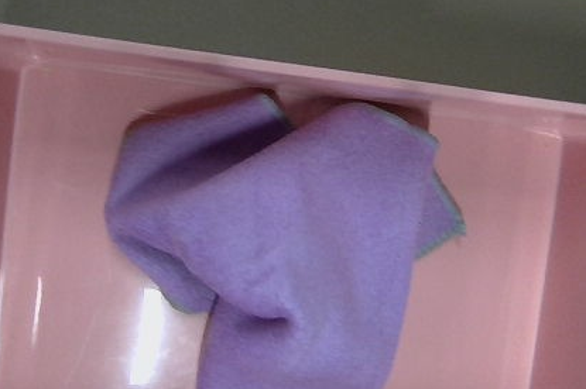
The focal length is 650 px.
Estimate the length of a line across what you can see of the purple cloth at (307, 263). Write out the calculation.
Real size ~ 15.9 cm
Opposite edges: (178, 307), (460, 213)
Size in the image = sqrt((460 - 178)**2 + (307 - 213)**2) = 297 px
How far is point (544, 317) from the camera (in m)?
0.375
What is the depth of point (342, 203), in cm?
31.8
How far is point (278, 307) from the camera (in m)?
0.284
